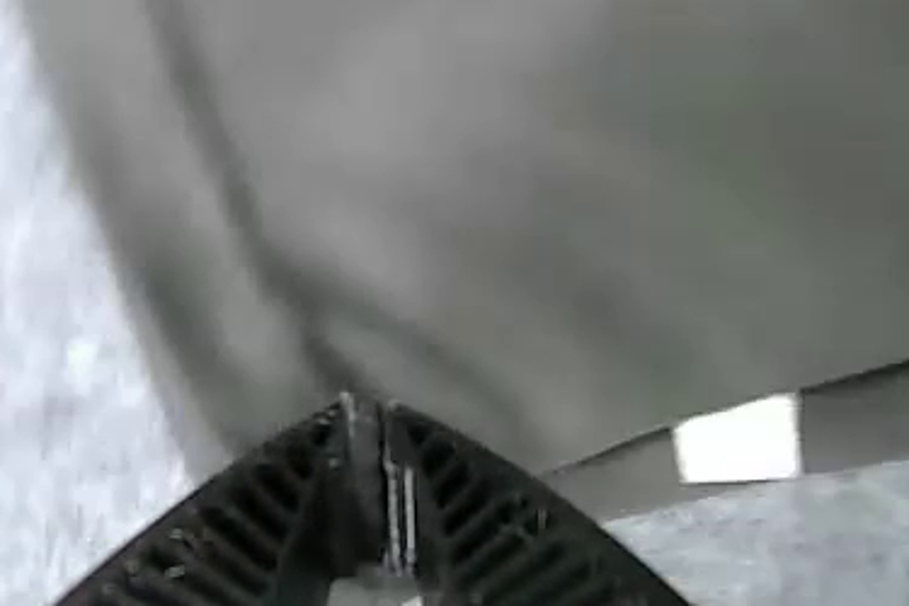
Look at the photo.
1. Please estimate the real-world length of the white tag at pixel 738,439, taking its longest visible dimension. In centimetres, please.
1.7 cm.
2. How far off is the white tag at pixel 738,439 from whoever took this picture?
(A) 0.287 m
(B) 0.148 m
B
